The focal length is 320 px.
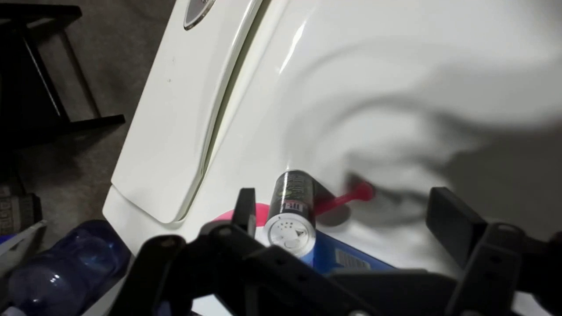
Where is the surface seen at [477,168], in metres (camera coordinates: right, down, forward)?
(0.183, 0.008, 0.304)

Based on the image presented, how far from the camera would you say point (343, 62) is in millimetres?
292

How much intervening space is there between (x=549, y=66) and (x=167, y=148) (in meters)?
0.380

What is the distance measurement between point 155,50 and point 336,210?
1199 mm

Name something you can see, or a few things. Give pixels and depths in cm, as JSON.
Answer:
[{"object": "pink utensil", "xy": [338, 203], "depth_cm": 32.9}, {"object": "white laundry machine", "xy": [386, 65], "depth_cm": 28.5}, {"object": "white appliance", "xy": [250, 145], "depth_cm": 33.5}, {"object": "black shaker can", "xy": [290, 206], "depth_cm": 24.6}]

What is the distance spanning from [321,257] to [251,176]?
110 millimetres

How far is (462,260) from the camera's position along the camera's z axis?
0.133m

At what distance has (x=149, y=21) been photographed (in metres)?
1.249

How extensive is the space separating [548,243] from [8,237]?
196.9 centimetres

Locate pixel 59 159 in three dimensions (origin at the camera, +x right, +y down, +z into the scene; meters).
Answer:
(-1.072, -0.003, 1.541)

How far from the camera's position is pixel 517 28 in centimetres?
26.2

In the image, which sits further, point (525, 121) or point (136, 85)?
point (136, 85)

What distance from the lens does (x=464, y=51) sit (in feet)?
0.894

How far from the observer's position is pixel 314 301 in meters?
0.074

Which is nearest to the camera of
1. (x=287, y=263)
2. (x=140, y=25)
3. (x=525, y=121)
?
(x=287, y=263)

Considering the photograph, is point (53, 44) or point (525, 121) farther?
point (53, 44)

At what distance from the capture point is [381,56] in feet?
0.931

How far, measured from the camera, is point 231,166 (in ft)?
1.140
